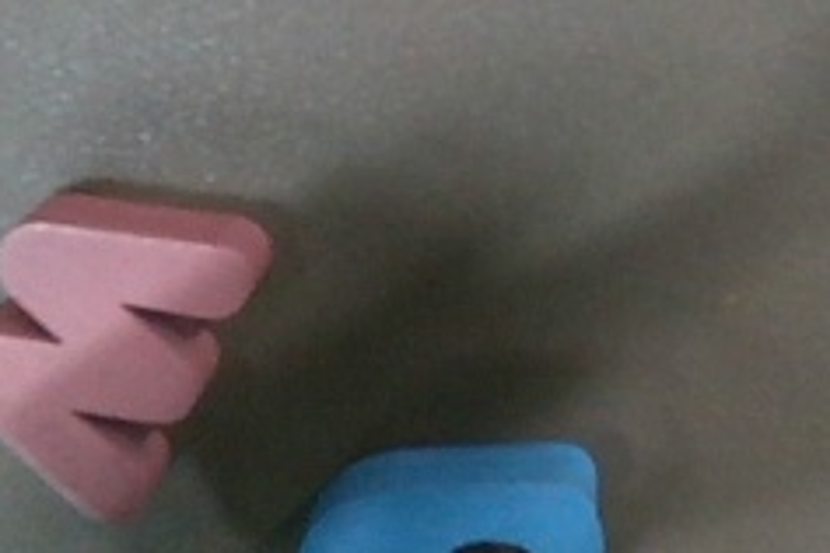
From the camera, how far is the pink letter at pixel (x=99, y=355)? 136 mm from the camera.
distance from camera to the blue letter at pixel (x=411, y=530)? The blue letter at pixel (x=411, y=530) sits about 141 mm away.
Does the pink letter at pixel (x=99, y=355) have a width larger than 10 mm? Yes
